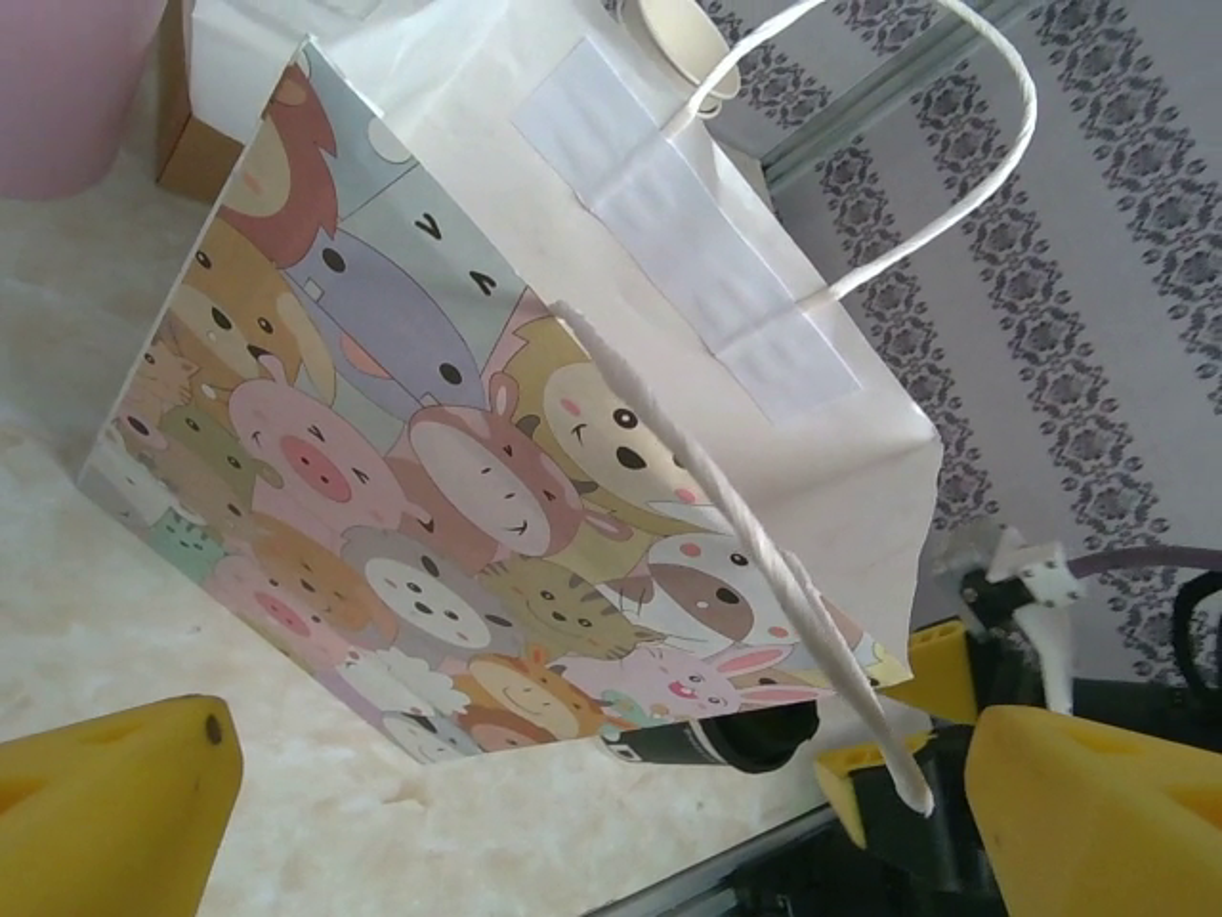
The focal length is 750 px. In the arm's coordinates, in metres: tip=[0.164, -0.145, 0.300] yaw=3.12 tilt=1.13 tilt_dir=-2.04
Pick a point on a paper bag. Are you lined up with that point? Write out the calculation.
Paper bag: pixel (480, 480)
Spot straight below the gripper: (84, 821)
Offset right in the picture ≈ 0.030 m
Offset up in the picture ≈ 0.078 m
Picture right, in the arm's axes = (cos(yaw), sin(yaw)) = (cos(3.12), sin(3.12)) = (-1.000, 0.022)
Picture up, in the arm's axes = (-sin(yaw), cos(yaw)) = (-0.022, -1.000)
Move = offset right * picture right + offset up * picture up = 0.030 * (-1.000, 0.022) + 0.078 * (-0.022, -1.000) = (-0.032, -0.077) m
Target = tip + move = (0.164, -0.145) + (-0.032, -0.077) = (0.132, -0.222) m
Distance to move = sqrt((-0.032)^2 + (-0.077)^2) = 0.083 m
Lined up (within 0.02 m)? 0.083 >= 0.02, so no
